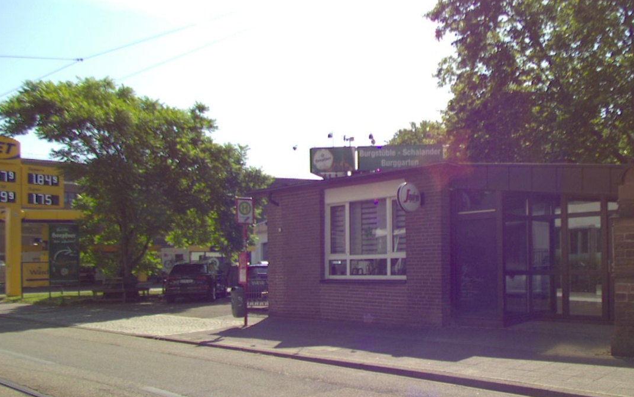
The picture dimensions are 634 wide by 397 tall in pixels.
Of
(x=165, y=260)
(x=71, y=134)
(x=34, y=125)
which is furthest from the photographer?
(x=165, y=260)

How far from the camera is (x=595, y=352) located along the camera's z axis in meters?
8.71

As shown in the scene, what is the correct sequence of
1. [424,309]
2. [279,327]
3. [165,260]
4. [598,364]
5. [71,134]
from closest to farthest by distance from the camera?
[598,364], [424,309], [279,327], [71,134], [165,260]

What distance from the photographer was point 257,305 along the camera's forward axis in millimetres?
17369

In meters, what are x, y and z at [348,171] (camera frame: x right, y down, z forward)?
(0.81, -0.64, 14.58)

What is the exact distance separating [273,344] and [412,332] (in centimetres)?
292

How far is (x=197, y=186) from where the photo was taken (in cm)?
2851

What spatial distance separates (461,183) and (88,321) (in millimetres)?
12667

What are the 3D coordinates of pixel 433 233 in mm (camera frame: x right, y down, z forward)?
(2476, 724, 12319)

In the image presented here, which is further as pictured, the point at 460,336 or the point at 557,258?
the point at 557,258

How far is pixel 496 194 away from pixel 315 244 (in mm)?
5049

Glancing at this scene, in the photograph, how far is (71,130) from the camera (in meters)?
21.3

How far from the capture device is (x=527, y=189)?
11.1 metres

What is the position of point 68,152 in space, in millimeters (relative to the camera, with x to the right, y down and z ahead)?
(-8706, -1504, 21809)

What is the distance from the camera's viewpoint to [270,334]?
13.0m

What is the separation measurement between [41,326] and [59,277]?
30.4ft

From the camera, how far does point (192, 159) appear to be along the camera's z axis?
78.8 ft

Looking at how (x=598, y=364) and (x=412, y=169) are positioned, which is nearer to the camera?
(x=598, y=364)

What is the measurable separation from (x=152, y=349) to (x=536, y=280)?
7998mm

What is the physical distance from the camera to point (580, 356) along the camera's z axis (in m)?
8.50

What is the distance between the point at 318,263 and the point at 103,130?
13612 mm

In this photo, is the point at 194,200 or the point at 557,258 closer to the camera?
the point at 557,258

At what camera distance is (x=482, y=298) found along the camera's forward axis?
11.7m
